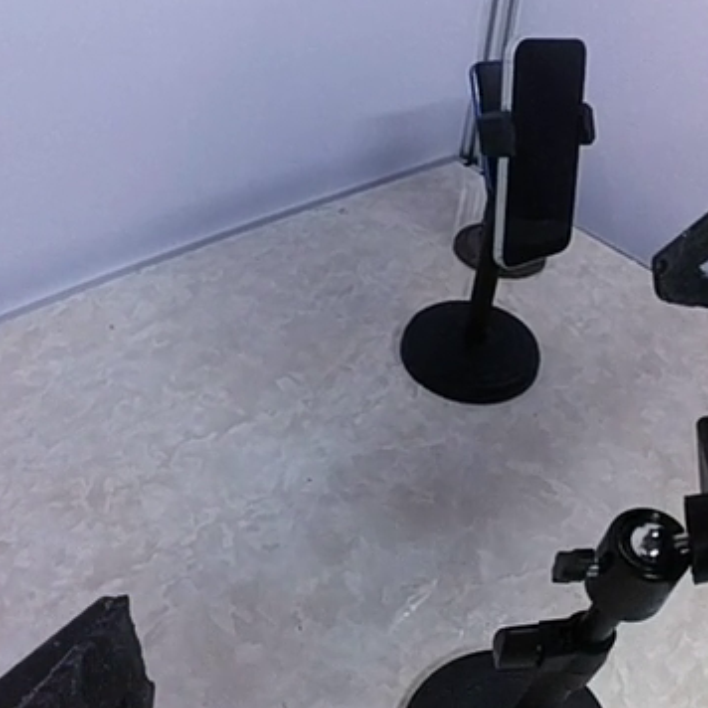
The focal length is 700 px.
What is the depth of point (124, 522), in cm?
39.7
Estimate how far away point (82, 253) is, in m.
0.594
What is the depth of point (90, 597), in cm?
35.0
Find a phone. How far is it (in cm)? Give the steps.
Position in the image: (543, 70)
Edges: (532, 259), (547, 40)
Size in the image = sqrt((547 - 532)^2 + (259 - 40)^2) = 220 px
Physical size ≈ 14.0 cm
Distance from the camera = focal length * physical size / size in the image = 700 * 14.0 / 220 = 44.5 cm
